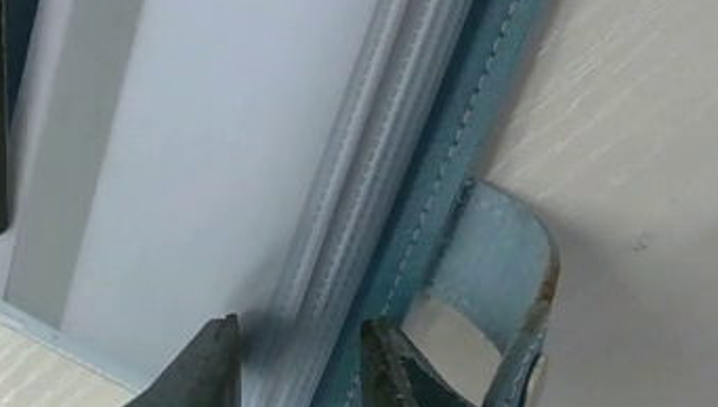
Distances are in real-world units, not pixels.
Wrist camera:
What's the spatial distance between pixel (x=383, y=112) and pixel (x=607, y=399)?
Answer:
Somewhere around 6.2 cm.
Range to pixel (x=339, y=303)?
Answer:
Somewhere near 14.9 cm.
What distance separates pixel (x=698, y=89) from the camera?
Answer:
The camera is 13.8 cm from pixel (x=698, y=89).
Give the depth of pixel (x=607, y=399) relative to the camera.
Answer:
Depth: 15.3 cm.
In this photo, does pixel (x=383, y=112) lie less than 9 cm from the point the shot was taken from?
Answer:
No
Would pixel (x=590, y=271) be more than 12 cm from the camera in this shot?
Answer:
Yes
